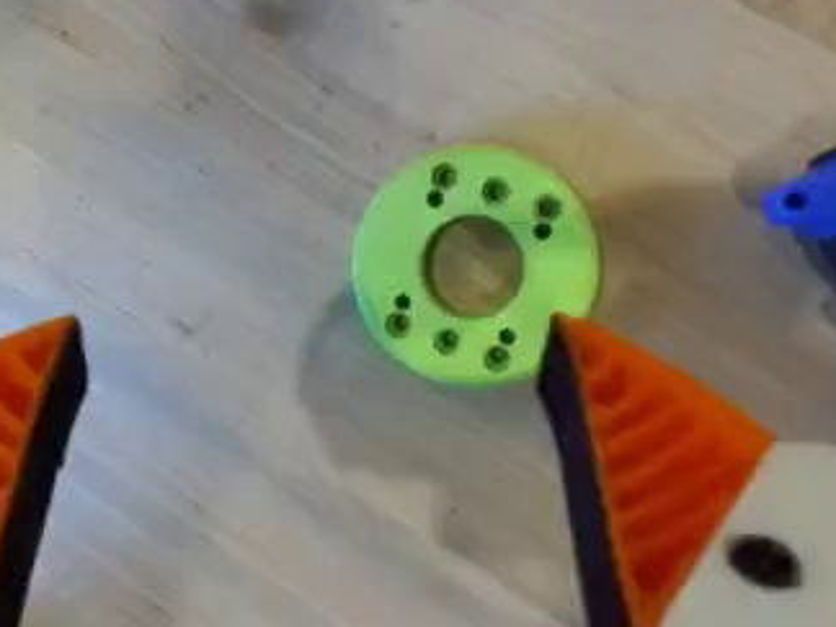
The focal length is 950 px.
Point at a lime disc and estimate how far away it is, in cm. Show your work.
Location: (473, 199)
Endpoints: (390, 354), (553, 174)
Span in pixels = √((553 - 390)² + (354 - 174)²) = 243 px
True span ≈ 8.7 cm
Depth = focal length · true span / span in pixels = 950 · 8.7 / 243 = 34.0 cm
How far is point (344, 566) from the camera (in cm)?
38.8
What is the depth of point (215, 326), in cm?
39.2
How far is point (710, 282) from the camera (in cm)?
34.3
